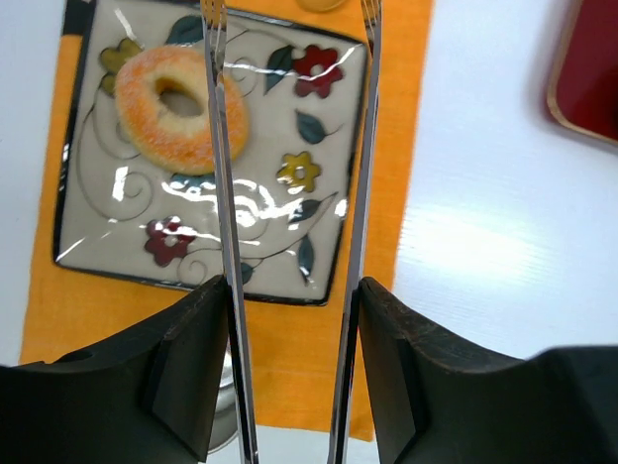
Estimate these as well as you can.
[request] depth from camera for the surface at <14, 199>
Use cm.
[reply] 30.3
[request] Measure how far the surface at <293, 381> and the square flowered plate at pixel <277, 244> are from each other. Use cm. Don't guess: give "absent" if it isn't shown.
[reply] 11.3
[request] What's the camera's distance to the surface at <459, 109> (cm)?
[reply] 32.7
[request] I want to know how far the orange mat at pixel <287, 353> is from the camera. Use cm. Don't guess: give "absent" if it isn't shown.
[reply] 31.2
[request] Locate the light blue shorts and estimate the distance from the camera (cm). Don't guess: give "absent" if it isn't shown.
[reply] absent
